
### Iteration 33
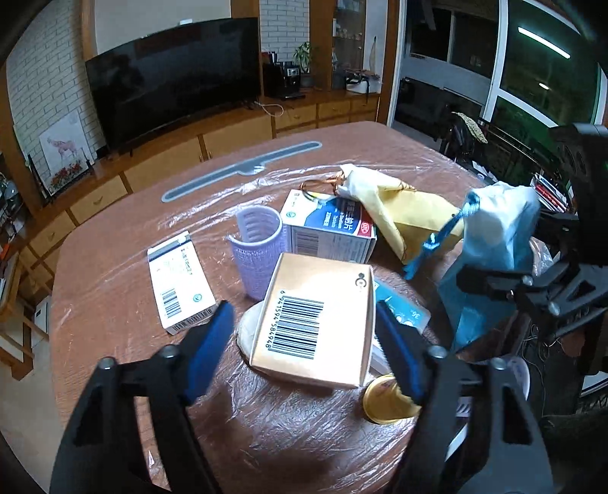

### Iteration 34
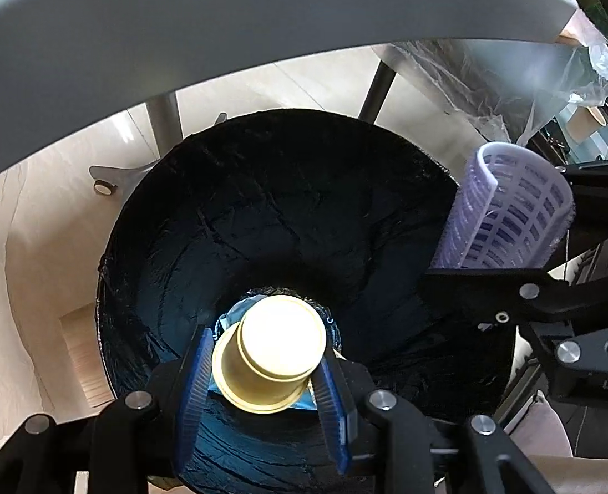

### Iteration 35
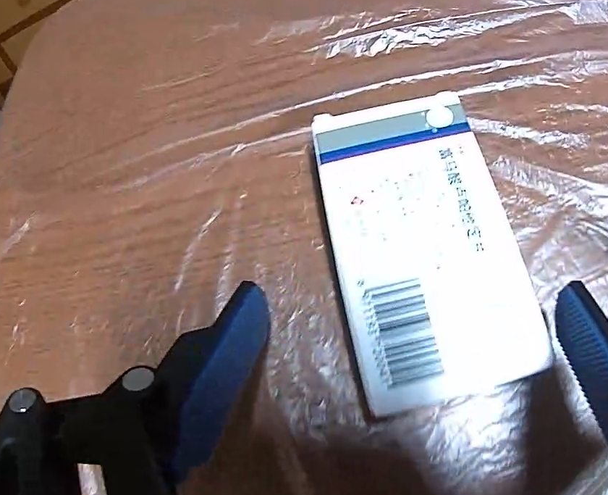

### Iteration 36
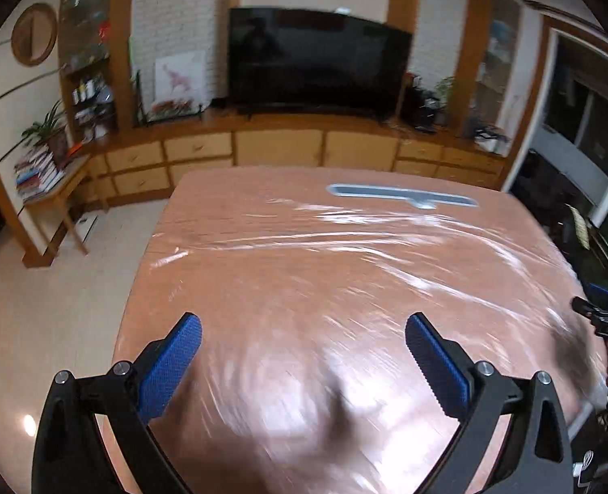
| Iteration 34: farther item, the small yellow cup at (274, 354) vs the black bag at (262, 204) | the black bag |
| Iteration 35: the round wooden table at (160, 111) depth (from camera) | 182 millimeters |
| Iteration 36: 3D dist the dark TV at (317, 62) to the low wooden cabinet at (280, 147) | 624 millimeters |
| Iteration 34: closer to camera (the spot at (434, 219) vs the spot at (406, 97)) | the spot at (434, 219) |
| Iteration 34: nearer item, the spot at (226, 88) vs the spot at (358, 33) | the spot at (358, 33) |
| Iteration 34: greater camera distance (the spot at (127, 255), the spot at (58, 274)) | the spot at (58, 274) |
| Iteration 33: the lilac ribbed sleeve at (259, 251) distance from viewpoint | 140 millimeters |
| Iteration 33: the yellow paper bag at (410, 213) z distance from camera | 178 millimeters |
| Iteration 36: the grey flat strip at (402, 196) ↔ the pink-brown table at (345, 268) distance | 174 millimeters |
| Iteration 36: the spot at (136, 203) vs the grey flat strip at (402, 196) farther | the spot at (136, 203) |
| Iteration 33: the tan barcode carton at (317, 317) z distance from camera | 99 millimeters |
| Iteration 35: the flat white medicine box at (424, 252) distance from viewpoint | 119 millimeters |
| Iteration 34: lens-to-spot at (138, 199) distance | 157 millimeters |
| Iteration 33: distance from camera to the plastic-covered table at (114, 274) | 198 millimeters |
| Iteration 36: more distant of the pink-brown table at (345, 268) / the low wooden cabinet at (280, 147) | the low wooden cabinet |
